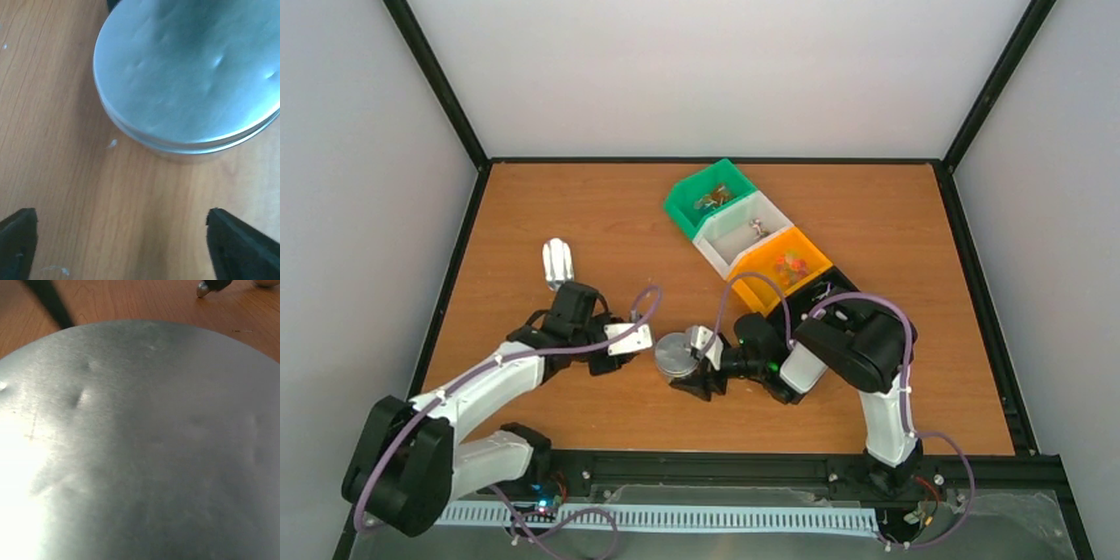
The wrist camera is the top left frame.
- Can you tell if pixel [104, 205] is closer to the camera than pixel [136, 69]?
- no
- Is pixel [15, 262] further away from the camera than pixel [35, 150]?
- no
- the depth at the lid at [199, 75] (cm)?
- About 8.9 centimeters from the camera.
- Farther one, pixel [264, 225] or pixel [256, 22]?
- Pixel [264, 225] is farther.
- I'm wondering how far the lid at [199, 75] is from pixel [35, 150]. Answer in cm.
- Looks like 13.3 centimeters.
